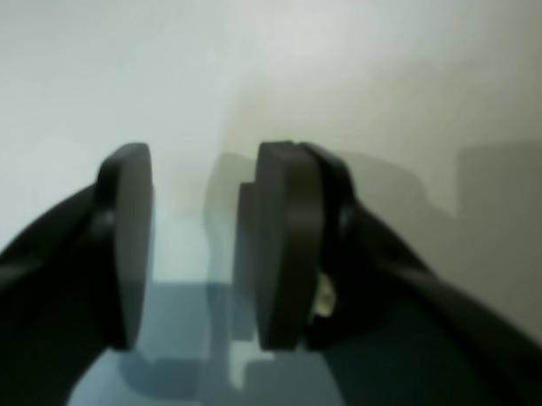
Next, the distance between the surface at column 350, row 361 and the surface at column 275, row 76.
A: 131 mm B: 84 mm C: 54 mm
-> B
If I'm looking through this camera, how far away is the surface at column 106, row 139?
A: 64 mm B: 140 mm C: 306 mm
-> B
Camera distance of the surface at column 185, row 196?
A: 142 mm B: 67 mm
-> A
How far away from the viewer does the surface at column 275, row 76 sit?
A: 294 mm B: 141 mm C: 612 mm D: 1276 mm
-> B
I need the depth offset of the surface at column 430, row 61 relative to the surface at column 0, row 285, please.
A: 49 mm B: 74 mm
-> B
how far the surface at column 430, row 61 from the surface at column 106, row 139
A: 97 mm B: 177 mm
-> A
